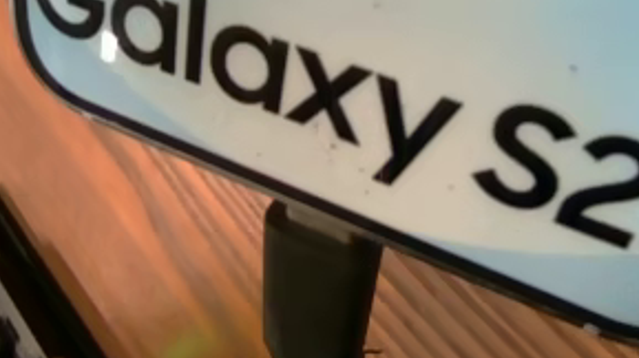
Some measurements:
Figure out whether point (158, 202) or the charger at pixel (317, 288) is nearer the camera. The charger at pixel (317, 288).
Is point (63, 71) less than 4 centimeters out from the lens? Answer yes or no. No.
the depth at point (54, 27)? 8.5 centimeters.
how far apart the charger at pixel (317, 288) and point (158, 202) 22.6 centimeters.
Depth reading at point (341, 301)? 8.2 centimeters.
distance from camera to point (253, 295)? 26.6 centimeters.
